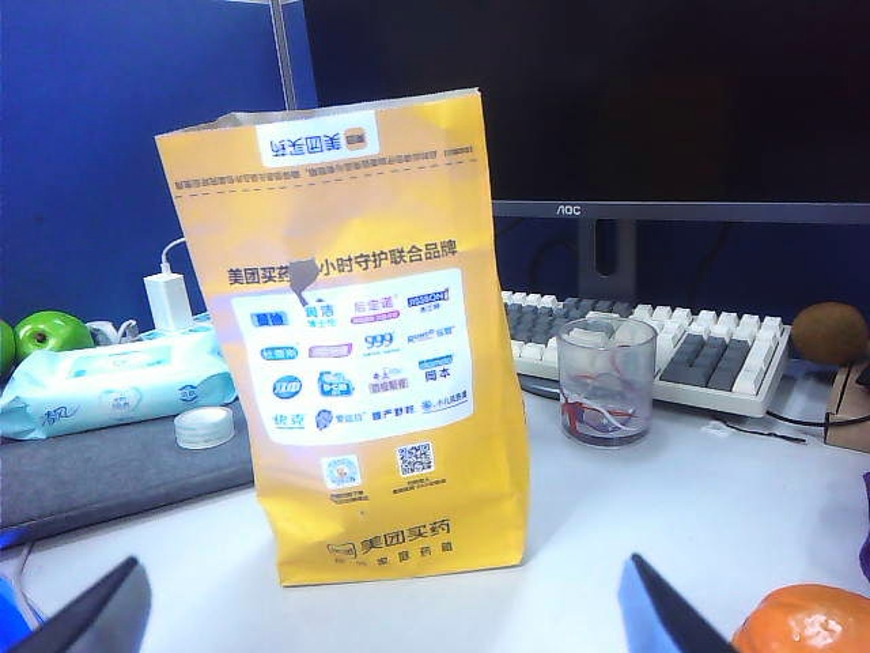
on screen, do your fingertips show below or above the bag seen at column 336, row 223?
below
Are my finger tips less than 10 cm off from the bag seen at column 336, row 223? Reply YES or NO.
NO
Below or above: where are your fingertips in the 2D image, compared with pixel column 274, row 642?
above
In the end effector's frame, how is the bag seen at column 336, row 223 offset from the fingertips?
left: 4.6 cm, down: 3.1 cm and forward: 21.2 cm
